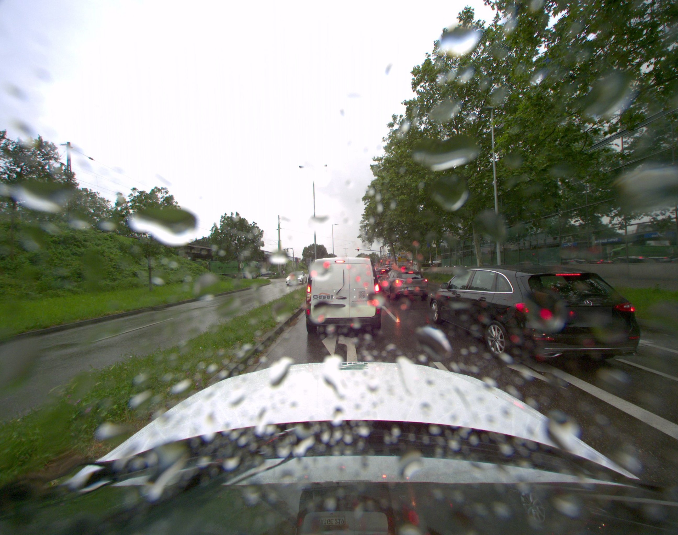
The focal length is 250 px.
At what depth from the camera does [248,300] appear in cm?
1374

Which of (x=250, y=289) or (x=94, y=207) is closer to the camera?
(x=250, y=289)

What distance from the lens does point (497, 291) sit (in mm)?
4292

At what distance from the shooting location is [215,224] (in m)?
32.1

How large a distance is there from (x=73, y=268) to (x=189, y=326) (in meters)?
16.8

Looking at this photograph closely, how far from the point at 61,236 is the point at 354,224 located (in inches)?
1182

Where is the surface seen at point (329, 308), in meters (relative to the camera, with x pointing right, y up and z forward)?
(-0.32, -0.91, 5.57)

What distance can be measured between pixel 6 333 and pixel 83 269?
13.2 m

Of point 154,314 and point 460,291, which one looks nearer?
point 460,291

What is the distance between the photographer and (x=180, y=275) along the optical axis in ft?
86.4

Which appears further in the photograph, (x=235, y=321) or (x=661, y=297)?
(x=661, y=297)

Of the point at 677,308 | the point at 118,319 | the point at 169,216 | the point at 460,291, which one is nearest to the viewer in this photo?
the point at 460,291

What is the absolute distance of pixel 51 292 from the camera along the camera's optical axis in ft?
45.5

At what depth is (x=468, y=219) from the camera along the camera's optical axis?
58.8 feet

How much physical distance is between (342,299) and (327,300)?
0.33 metres

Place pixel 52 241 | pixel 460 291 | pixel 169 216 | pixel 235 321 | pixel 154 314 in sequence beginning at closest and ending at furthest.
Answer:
pixel 460 291, pixel 235 321, pixel 154 314, pixel 169 216, pixel 52 241

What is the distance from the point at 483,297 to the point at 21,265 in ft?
81.5

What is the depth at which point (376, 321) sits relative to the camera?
5.53 metres

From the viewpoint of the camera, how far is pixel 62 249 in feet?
62.3

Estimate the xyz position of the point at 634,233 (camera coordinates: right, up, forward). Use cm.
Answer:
(1844, 207, 1610)

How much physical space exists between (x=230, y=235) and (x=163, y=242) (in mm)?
12886

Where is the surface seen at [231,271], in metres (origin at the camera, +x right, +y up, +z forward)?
(-22.62, -1.09, 50.94)

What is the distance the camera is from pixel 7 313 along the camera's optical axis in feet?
32.2
